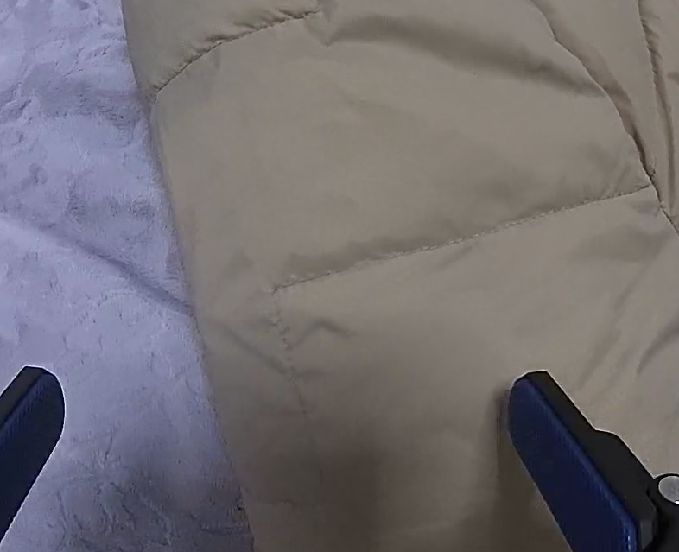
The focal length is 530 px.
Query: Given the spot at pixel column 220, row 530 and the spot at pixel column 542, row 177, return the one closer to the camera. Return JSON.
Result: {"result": "spot at pixel column 542, row 177"}
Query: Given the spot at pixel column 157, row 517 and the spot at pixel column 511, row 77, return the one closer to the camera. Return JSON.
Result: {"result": "spot at pixel column 511, row 77"}
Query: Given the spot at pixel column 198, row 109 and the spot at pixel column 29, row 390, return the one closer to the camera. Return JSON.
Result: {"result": "spot at pixel column 29, row 390"}
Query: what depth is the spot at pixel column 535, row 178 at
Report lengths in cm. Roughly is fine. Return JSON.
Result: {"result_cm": 14}
